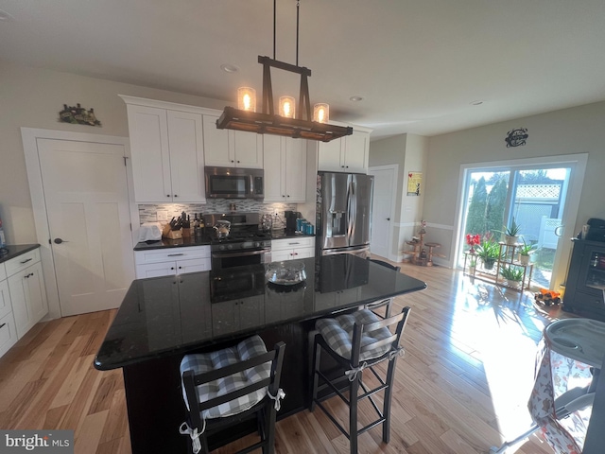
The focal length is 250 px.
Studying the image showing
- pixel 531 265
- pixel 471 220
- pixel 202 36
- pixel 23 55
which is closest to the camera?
pixel 202 36

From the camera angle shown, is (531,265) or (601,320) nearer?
(601,320)

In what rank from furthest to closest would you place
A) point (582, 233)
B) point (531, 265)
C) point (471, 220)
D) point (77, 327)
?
point (471, 220) > point (531, 265) > point (582, 233) > point (77, 327)

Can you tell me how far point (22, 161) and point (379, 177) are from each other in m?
5.69

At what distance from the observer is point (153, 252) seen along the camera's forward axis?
271 cm

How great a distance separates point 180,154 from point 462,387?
3622mm

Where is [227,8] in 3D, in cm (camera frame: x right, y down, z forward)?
(-50, -144, 164)

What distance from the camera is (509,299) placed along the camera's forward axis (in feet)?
11.9

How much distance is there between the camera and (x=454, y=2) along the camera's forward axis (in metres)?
1.56

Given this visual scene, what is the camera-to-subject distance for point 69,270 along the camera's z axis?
2.89 meters

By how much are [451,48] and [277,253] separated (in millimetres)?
2759

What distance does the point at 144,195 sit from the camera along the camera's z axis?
2.86 m

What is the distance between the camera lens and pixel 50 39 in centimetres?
201

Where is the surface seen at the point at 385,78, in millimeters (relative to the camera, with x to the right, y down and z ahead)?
(870, -1566, 2617)

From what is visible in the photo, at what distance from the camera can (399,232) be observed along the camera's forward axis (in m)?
5.36

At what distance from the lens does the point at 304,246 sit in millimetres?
3566

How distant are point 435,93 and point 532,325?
296 cm

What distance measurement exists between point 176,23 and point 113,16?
41cm

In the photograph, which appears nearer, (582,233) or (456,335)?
(456,335)

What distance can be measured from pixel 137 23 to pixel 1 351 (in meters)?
2.85

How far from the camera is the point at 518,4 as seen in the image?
1.56 meters

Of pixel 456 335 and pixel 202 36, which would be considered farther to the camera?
pixel 456 335

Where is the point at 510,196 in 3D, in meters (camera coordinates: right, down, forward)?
(3.50, -0.52, 4.18)
